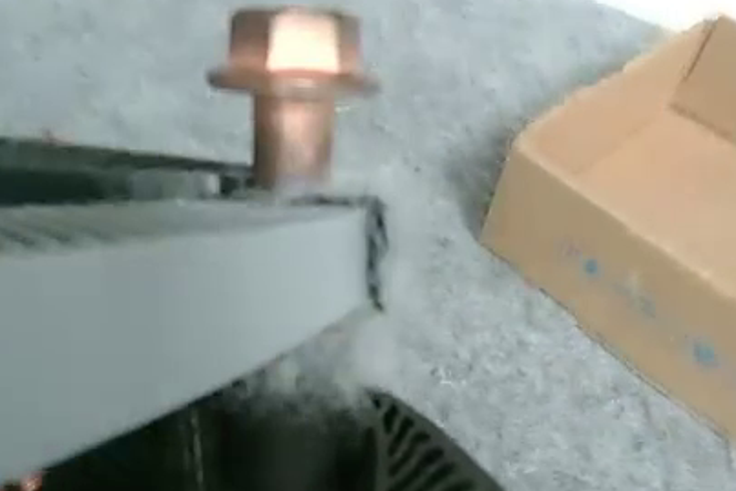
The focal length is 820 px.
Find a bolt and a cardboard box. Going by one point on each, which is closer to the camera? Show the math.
Bolt: at (294, 55), depth ≈ 9.7 cm
Cardboard box: at (704, 190), depth ≈ 35.5 cm
Compare the depths: 9.7 < 35.5
Closer to the camera: bolt
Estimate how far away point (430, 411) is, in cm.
26.3
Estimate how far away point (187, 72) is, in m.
0.376
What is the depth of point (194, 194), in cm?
12.2
